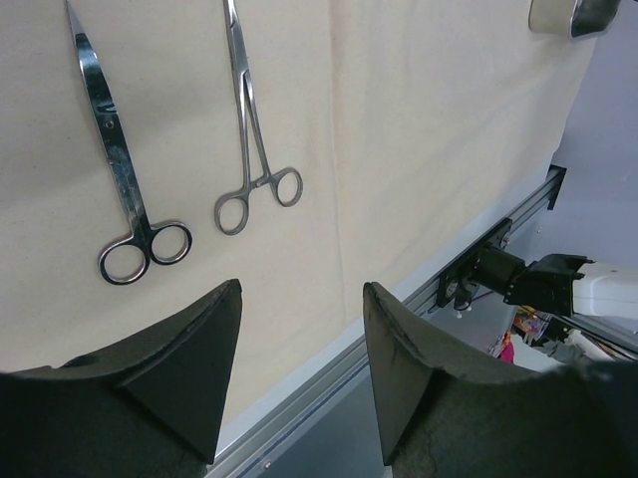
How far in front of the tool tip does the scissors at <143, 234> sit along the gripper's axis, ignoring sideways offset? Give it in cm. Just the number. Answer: 5.7
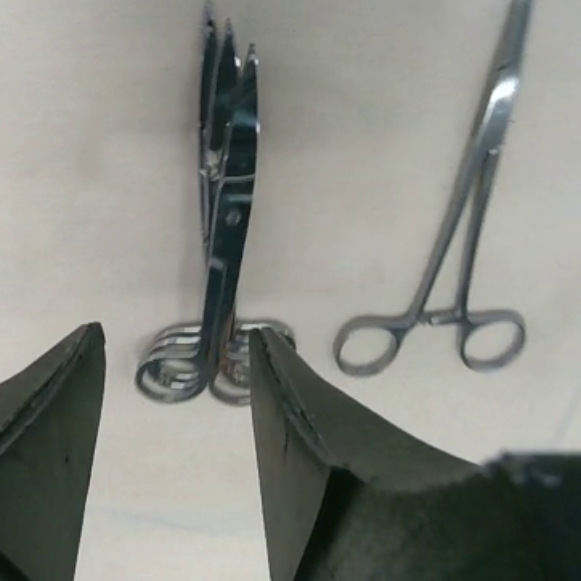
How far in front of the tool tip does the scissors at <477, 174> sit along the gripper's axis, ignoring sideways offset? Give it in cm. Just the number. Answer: 5.9
